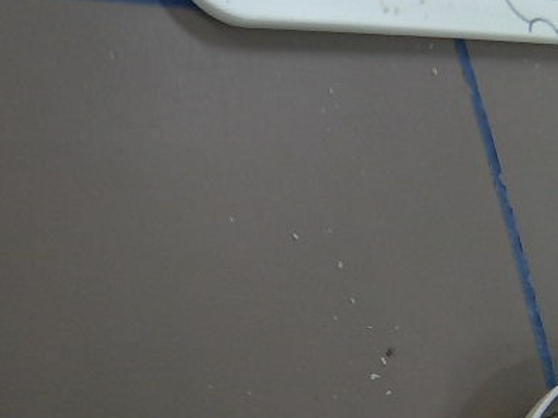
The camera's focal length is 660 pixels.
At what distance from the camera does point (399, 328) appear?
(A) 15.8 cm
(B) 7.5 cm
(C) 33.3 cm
C
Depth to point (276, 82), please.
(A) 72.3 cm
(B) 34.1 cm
B
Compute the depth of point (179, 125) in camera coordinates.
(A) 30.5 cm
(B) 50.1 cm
A
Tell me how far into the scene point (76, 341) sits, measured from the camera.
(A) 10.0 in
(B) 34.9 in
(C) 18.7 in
A
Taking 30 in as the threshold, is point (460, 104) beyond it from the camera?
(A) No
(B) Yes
A
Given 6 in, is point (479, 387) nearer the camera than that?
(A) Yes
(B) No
B
